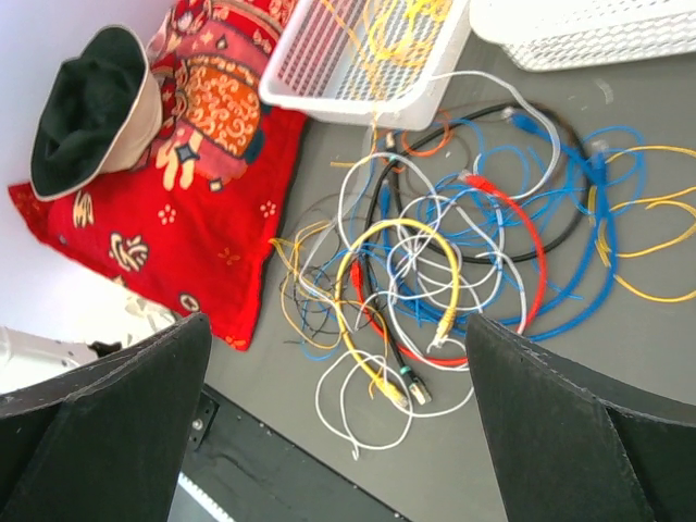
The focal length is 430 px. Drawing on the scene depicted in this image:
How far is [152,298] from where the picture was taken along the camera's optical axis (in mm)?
624

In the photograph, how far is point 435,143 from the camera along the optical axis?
54.7cm

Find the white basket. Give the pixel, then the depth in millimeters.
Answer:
[348, 109], 497 millimeters

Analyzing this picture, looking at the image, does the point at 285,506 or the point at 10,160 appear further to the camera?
the point at 10,160

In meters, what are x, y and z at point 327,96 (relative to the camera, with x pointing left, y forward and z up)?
(0.031, 0.661, 0.262)

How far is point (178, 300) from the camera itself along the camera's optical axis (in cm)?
59.4

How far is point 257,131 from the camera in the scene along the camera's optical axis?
59.8 centimetres

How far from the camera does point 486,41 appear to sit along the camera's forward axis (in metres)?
0.559

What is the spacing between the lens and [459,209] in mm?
498

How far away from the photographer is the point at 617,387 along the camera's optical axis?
0.084m

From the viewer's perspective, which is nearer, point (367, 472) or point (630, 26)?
point (630, 26)

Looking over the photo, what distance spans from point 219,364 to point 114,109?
38.3 cm

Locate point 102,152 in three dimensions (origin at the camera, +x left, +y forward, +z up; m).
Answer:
(0.317, 0.546, 0.145)

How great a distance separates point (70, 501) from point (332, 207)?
543 millimetres

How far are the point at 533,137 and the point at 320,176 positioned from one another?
292 mm

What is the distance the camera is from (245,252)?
60.6 centimetres

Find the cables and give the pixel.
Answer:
(435, 250)

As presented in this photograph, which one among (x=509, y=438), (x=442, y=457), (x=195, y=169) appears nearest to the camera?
(x=509, y=438)

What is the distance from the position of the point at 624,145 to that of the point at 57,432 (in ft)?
1.697
